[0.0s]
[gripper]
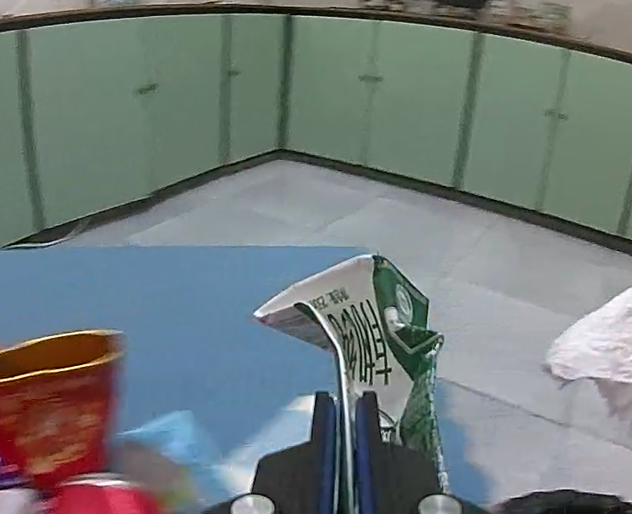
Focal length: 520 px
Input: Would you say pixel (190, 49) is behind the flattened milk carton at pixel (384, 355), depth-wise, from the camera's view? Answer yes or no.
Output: Yes
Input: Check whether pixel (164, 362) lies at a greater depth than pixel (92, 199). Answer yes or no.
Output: No
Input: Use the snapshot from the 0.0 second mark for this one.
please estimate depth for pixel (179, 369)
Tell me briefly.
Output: Along the camera's viewing axis, pixel (179, 369) is 13.9 in out.
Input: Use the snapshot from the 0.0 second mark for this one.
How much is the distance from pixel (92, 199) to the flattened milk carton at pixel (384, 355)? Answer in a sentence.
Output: Pixel (92, 199) and the flattened milk carton at pixel (384, 355) are 72.8 in apart.
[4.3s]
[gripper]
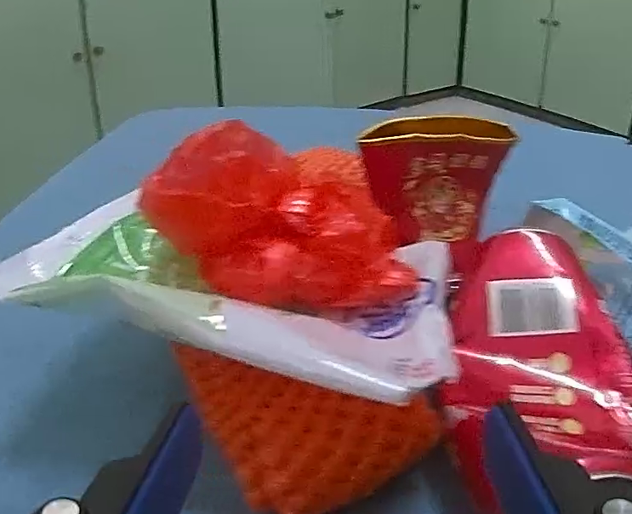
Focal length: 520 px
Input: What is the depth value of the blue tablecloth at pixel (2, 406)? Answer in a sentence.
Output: The z-distance from the camera to the blue tablecloth at pixel (2, 406) is 8.1 in.
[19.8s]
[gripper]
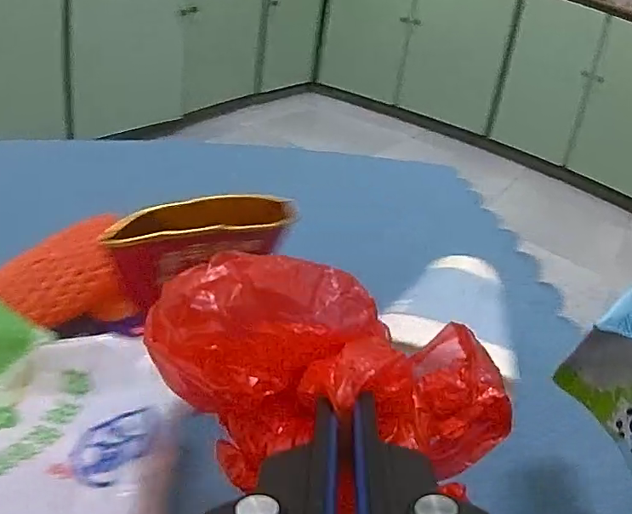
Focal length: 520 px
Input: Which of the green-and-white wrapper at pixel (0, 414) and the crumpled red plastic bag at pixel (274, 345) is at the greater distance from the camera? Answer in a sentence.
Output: From the camera's viewpoint, the farther of the green-and-white wrapper at pixel (0, 414) and the crumpled red plastic bag at pixel (274, 345) is the green-and-white wrapper.
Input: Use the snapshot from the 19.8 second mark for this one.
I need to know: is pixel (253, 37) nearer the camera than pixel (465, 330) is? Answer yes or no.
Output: No
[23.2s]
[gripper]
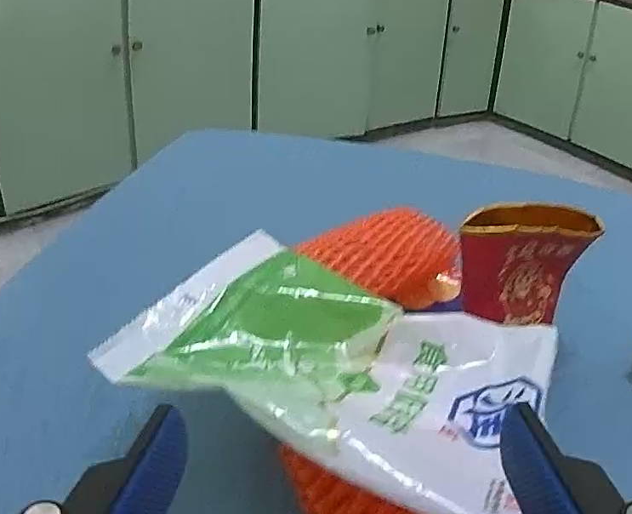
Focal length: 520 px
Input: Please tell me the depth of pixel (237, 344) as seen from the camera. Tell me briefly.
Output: Pixel (237, 344) has a depth from the camera of 8.4 in.
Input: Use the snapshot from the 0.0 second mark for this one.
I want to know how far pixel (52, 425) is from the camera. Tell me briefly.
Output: Pixel (52, 425) has a depth from the camera of 9.6 in.
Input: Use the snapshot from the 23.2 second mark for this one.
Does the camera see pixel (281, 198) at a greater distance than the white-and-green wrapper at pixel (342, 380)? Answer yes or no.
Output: Yes
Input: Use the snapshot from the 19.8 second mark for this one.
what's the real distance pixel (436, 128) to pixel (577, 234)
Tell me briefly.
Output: The straight-line distance between pixel (436, 128) and pixel (577, 234) is 36.3 in.
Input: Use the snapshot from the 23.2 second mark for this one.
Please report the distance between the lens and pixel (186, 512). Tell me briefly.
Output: Along the camera's viewing axis, pixel (186, 512) is 7.5 in out.
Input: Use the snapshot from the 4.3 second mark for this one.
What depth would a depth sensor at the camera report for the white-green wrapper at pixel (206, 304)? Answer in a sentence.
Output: The camera sees the white-green wrapper at pixel (206, 304) at a depth of 5.9 in.
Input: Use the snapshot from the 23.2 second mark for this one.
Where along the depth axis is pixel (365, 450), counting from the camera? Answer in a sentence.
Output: Seen from the camera, pixel (365, 450) lies at a depth of 5.6 in.
